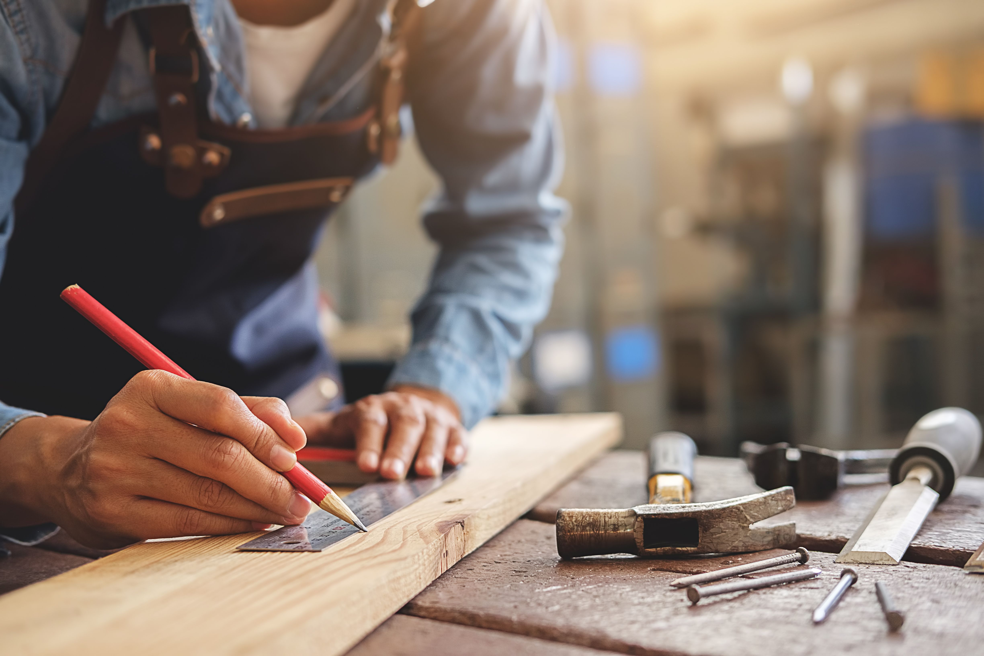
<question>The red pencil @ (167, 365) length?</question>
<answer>6.7 inches</answer>
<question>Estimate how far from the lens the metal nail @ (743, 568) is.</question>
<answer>18.6 inches</answer>
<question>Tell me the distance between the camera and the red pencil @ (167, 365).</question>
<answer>20.3 inches</answer>
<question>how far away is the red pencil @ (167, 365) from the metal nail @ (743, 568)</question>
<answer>10.7 inches</answer>
